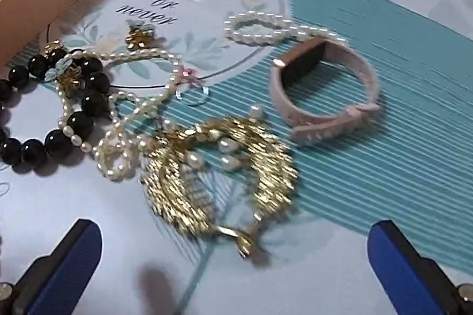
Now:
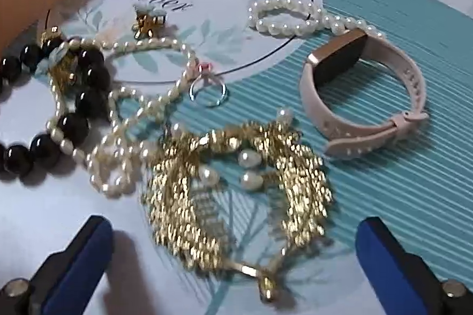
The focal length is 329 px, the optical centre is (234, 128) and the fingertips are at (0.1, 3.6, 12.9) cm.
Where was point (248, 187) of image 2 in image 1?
[227, 169]
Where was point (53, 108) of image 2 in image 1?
[61, 110]
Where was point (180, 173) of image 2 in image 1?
[171, 158]
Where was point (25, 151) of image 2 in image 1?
[40, 145]
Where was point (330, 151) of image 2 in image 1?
[295, 138]
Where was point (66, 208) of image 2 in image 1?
[77, 192]
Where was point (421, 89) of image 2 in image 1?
[374, 84]
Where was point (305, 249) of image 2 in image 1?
[276, 216]
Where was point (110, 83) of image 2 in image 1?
[109, 88]
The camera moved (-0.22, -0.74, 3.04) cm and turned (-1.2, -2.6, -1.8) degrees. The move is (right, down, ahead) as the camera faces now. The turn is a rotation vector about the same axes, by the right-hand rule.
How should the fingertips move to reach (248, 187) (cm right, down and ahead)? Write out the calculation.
Same point in image 1: (227, 169)
Lens distortion: small
With the camera's turn undone = (227, 169) rotated by (1.2, 2.6, 1.8) degrees = (241, 162)
Disparity in y = 162 - 187 = -25 px
Pixels from centre = 162 - 128 = 34 px
Depth = (focal length * move down - pixels from centre * move ahead) / disparity = (329 * (-0.74) - 34 * 3.04) / (-25) = (-243.46 - 103.36) / (-25) = -346.82 / (-25) = 13.9 cm
Right of the camera = (x - centre x) * depth / focal length = (248 - 234) * 13.9 / 329 = 0.6 cm
Down from the camera = (y - centre y) * depth / focal length = (187 - 128) * 13.9 / 329 = 2.5 cm
From the fingertips = (right, down, depth) - fingertips = (0.6, 2.5, 13.9) - (0.1, 3.6, 12.9) = (0.5, -1.1, 1.0) cm
Is that point where the fingertips would close? maybe
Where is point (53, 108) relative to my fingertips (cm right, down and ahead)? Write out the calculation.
Same point in image 1: (61, 110)
Lens distortion: large, but it mostly cancels out here
With the camera's turn undone = (61, 110) rotated by (1.2, 2.6, 1.8) degrees = (80, 98)
Disparity in x = 80 - 53 = 27 px
Pixels from centre = 80 - 234 = -154 px
Depth = (focal length * move right - pixels from centre * move ahead) / disparity = (329 * (-0.22) - (-154) * 3.04) / 27 = (-72.38 - (-468.16)) / 27 = 395.78 / 27 = 14.7 cm
Right of the camera: about -9.1 cm
Down from the camera: about -1.0 cm
From the fingertips = (right, down, depth) - fingertips = (-9.1, -1.0, 14.7) - (0.1, 3.6, 12.9) = (-9.2, -4.6, 1.8) cm
Is that point where the fingertips would close? no
